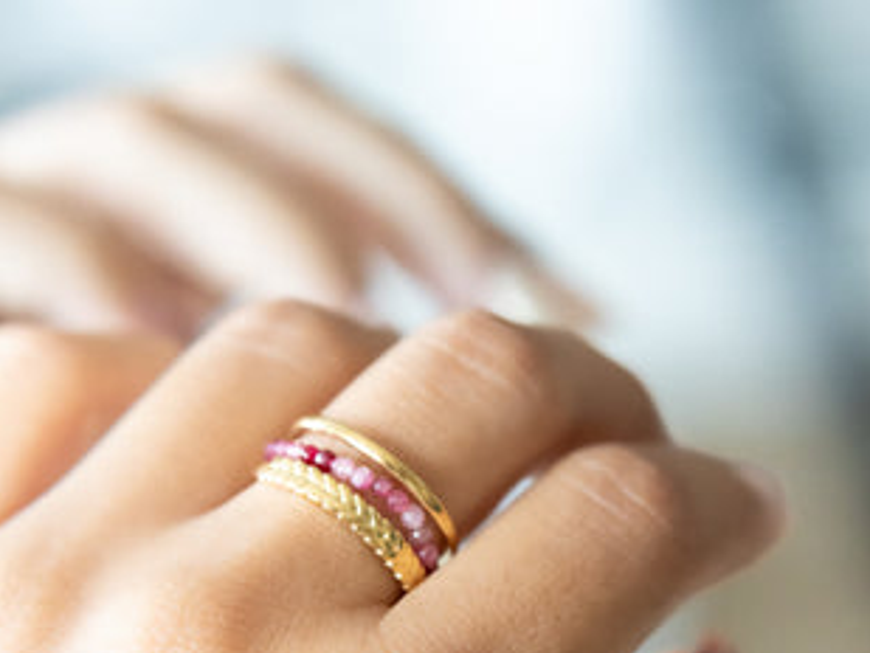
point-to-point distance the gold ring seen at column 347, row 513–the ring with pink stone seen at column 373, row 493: 0.4 cm.
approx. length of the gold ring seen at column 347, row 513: 1.8 cm.
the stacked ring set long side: 2.0 cm.
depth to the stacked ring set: 23.2 cm.
